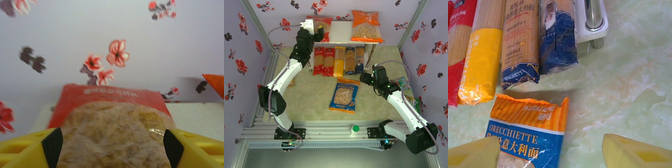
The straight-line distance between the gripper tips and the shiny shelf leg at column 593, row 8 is 19 cm.
